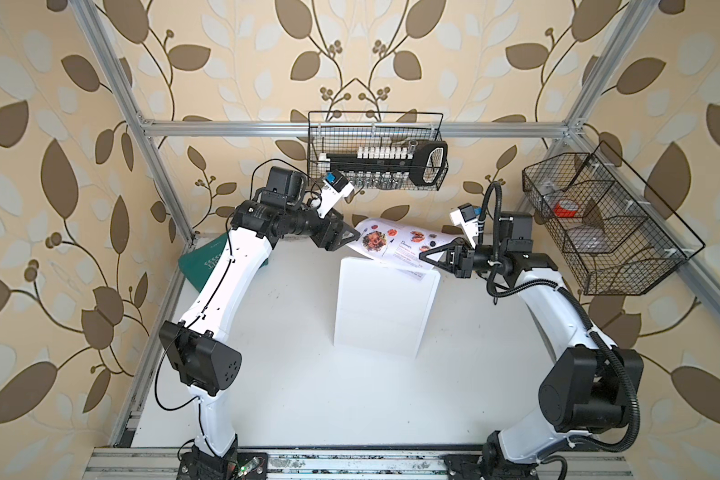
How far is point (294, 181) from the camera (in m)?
0.609
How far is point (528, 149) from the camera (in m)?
0.998
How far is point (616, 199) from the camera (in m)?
0.752
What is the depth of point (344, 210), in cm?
117.3
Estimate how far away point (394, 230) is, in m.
0.776
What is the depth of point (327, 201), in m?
0.657
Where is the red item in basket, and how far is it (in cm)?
(563, 208), 82.2 cm
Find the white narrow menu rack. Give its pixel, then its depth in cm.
(374, 297), 79.3 cm
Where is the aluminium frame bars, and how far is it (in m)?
(572, 128), 0.905 m
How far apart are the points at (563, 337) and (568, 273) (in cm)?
32.1
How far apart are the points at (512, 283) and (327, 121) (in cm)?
64.1
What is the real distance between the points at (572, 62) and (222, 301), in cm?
98.8
